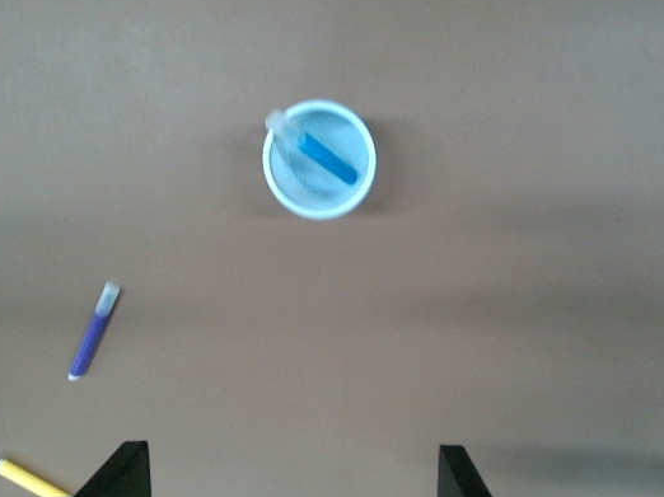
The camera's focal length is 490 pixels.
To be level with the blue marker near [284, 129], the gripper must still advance 230mm.
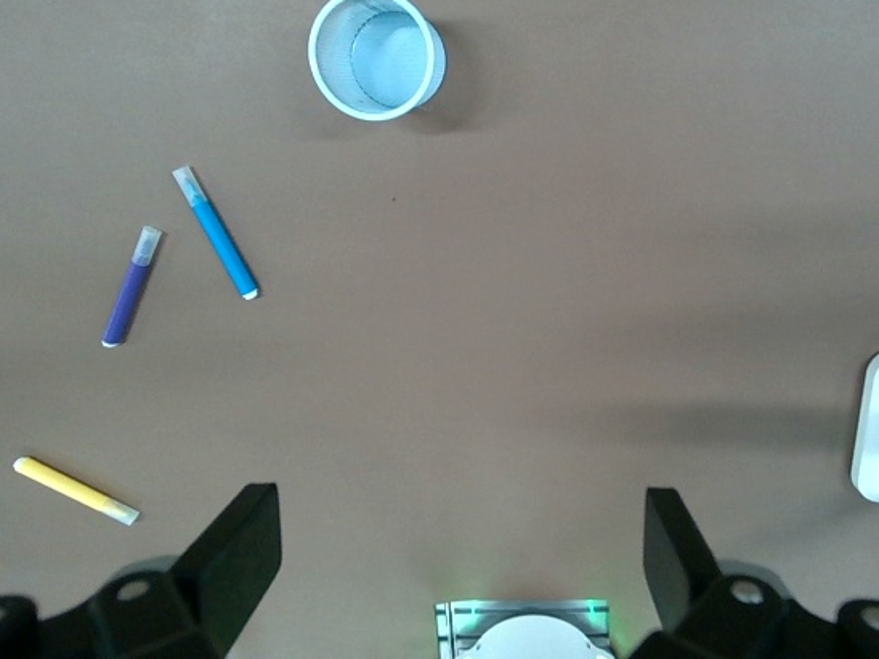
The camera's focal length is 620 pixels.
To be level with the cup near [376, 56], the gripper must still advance 387mm.
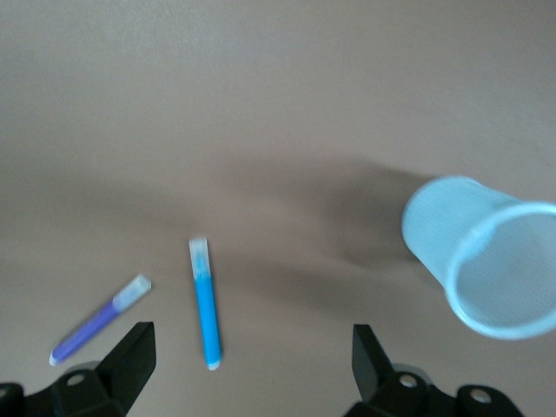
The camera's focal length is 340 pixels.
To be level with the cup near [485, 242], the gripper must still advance 123mm.
